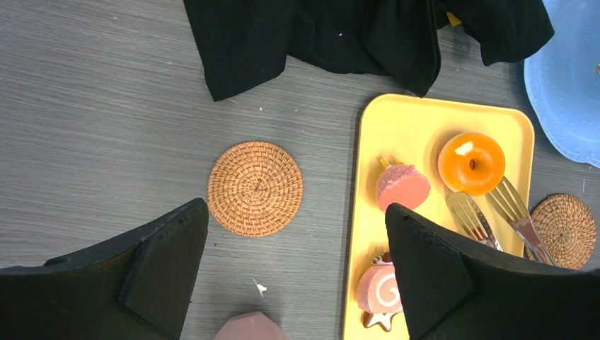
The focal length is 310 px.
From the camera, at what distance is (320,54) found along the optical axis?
11.99 inches

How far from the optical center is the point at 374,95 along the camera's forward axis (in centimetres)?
33.5

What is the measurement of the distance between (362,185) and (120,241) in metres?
0.27

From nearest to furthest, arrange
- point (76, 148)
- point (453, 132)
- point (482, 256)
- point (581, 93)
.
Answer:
point (482, 256), point (76, 148), point (453, 132), point (581, 93)

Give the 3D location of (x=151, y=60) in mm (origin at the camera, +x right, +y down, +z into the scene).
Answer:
(-143, -107, 292)

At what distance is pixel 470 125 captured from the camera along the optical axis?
357mm

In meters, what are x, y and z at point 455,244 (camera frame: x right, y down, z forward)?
(0.046, 0.021, 0.091)

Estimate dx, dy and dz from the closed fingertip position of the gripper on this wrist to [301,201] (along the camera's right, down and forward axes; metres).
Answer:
(0.004, 0.014, 0.177)

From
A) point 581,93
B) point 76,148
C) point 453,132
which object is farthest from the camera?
point 581,93

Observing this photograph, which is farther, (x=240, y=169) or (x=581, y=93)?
(x=581, y=93)

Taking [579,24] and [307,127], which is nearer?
[307,127]

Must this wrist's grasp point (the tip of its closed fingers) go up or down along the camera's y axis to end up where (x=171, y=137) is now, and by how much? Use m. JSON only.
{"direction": "up", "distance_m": 0.051}

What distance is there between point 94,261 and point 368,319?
0.32 metres

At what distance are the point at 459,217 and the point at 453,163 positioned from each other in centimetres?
7.2

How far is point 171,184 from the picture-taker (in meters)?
0.30

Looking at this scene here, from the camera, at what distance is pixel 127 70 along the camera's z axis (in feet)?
0.95

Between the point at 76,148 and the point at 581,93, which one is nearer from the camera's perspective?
the point at 76,148

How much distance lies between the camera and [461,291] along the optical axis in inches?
3.08

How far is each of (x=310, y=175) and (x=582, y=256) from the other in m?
0.38

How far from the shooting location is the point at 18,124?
275 mm

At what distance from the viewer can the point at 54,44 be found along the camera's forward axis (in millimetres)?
277

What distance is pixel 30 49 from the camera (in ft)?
0.90

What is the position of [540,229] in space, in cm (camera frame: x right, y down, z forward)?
(30.4, 7.2, 38.0)

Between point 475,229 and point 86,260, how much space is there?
0.38m

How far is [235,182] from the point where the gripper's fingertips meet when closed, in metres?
0.17

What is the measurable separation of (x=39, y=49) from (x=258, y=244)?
27.3cm

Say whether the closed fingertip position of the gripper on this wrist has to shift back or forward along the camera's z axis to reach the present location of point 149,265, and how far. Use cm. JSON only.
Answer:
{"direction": "back", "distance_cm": 5.7}
